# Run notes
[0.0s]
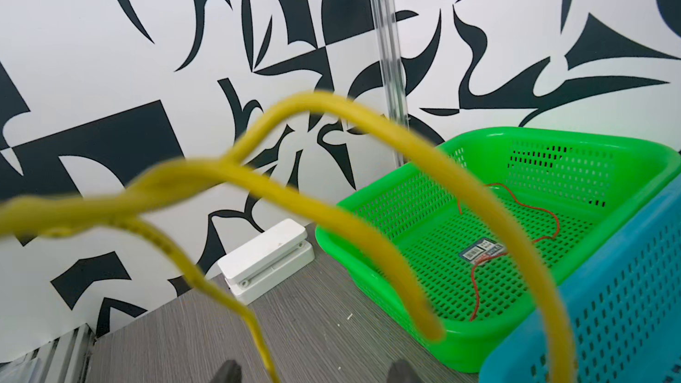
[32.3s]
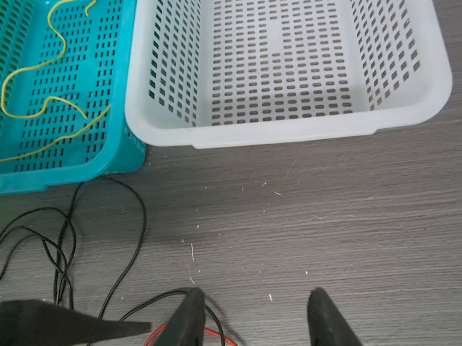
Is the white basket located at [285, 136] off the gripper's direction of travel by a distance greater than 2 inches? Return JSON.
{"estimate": false}

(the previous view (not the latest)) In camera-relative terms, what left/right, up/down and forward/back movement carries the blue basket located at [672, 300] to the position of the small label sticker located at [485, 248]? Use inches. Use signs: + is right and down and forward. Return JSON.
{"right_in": -3.5, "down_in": -0.8, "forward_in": 5.6}

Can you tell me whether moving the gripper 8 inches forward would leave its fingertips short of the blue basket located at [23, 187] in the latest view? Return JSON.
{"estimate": false}

